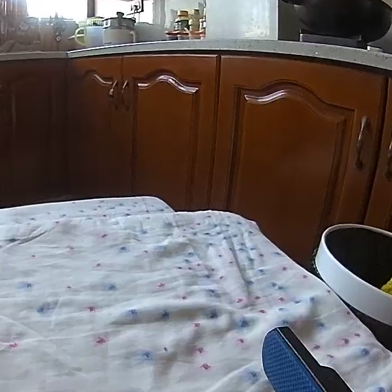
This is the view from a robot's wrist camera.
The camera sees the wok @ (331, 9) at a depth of 83.1cm.
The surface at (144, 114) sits 118.8cm from the camera.
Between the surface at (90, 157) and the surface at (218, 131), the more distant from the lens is the surface at (90, 157).
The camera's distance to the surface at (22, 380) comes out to 19.8cm.
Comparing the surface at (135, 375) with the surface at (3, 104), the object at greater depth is the surface at (3, 104).
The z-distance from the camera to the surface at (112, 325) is 27.0cm.
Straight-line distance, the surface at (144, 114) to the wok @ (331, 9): 71.8cm.
